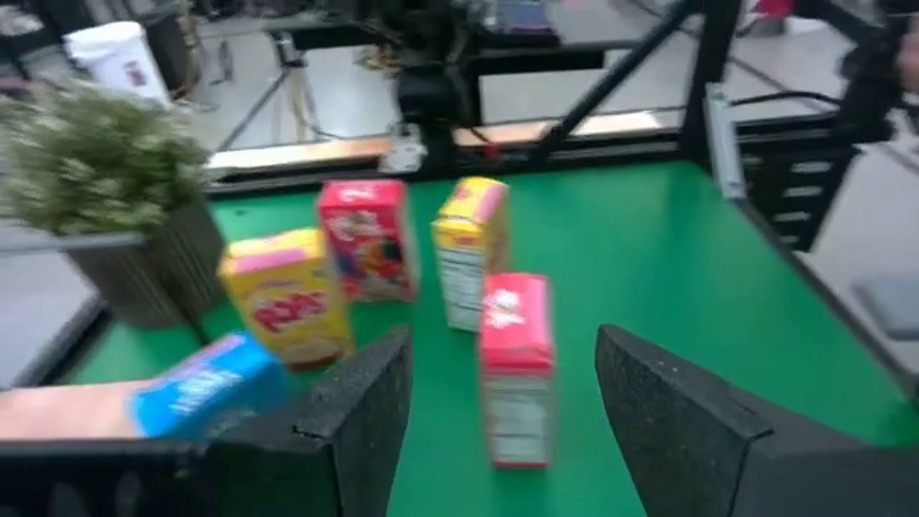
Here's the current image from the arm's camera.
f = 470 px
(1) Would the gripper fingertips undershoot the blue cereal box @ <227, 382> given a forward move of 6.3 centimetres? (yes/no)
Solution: Yes.
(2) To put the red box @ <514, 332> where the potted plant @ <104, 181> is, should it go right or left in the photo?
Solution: left
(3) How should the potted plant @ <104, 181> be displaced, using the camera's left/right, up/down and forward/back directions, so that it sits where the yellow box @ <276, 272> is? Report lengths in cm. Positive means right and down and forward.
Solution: (15.6, 7.4, -3.1)
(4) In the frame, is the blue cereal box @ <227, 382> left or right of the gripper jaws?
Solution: left
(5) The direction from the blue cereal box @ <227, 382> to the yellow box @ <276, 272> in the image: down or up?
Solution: up
